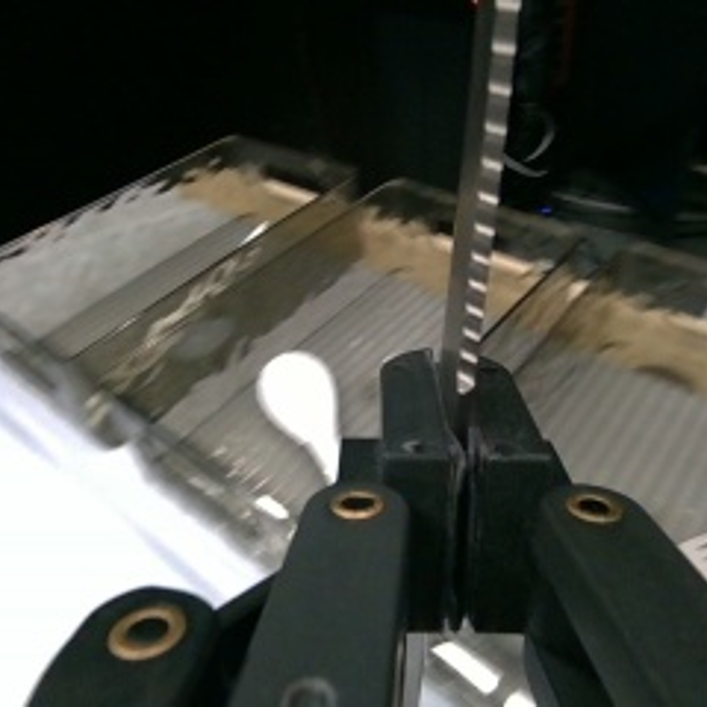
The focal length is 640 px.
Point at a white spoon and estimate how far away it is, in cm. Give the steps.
Location: (293, 381)
Edges: (289, 434), (334, 392)
Size in pixels = √((334 - 289)² + (434 - 392)²) = 62 px
Actual size ≈ 3.8 cm
Depth = focal length · actual size / size in pixels = 640 · 3.8 / 62 = 39.2 cm
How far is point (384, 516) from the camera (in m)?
0.068
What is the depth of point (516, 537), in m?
0.077
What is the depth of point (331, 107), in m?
1.530
